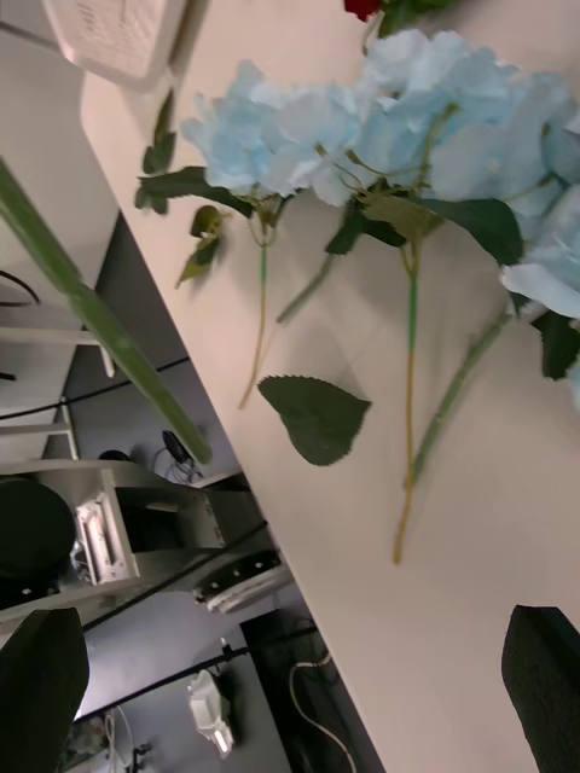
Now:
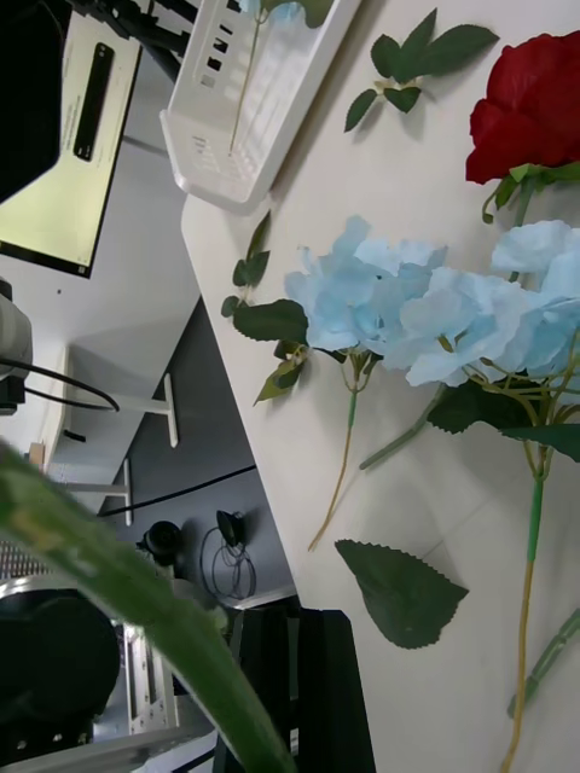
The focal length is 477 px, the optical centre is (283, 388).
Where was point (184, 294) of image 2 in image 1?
[100, 214]
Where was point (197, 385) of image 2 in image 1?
[127, 311]
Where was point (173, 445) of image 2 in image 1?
[110, 375]
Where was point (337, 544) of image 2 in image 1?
[260, 385]
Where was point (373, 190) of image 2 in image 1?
[270, 47]
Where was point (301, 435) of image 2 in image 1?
[223, 307]
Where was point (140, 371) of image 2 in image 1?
[64, 302]
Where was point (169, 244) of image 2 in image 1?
[76, 158]
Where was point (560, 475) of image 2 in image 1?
[437, 284]
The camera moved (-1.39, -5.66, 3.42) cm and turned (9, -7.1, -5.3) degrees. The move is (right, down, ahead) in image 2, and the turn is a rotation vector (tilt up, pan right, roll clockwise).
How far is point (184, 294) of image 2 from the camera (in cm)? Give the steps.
In image 1: (100, 214)
Lens distortion: small
Corrected for the turn = (100, 214) rotated by (-9, 7.1, 5.3) degrees = (183, 287)
Shift in y = 287 − 294 = -7 px, too small to triangulate
Depth by eye ≈ 300.5 cm
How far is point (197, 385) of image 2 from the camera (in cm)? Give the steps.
In image 1: (127, 311)
Lens distortion: small
Corrected for the turn = (127, 311) rotated by (-9, 7.1, 5.3) degrees = (196, 377)
Shift in y = 377 − 385 = -8 px, too small to triangulate
Depth by eye ≈ 292.7 cm
